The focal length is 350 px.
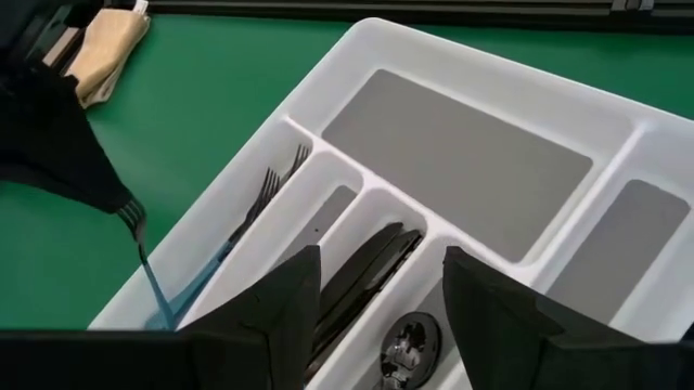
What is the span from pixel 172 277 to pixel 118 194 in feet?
0.410

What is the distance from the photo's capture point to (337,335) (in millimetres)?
256

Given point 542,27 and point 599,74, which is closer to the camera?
point 599,74

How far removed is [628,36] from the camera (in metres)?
0.274

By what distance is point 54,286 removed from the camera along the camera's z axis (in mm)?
408

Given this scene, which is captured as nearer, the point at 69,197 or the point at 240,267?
the point at 69,197

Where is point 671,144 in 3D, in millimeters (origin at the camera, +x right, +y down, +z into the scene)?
(189, -31, 203)

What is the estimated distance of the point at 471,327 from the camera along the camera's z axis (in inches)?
3.32

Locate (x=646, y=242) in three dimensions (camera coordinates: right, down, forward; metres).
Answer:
(0.184, 0.028, 0.214)

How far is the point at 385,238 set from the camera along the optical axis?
0.894 feet

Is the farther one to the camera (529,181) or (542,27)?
(542,27)

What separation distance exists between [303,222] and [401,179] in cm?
9.3

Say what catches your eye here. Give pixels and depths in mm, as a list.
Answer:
- tray (358, 49): 332 mm

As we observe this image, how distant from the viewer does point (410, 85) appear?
1.081ft

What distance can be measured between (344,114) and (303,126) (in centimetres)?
4.4

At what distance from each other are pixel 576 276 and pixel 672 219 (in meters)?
0.067

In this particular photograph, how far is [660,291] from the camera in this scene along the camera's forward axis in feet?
0.660

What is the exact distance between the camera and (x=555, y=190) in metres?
0.245
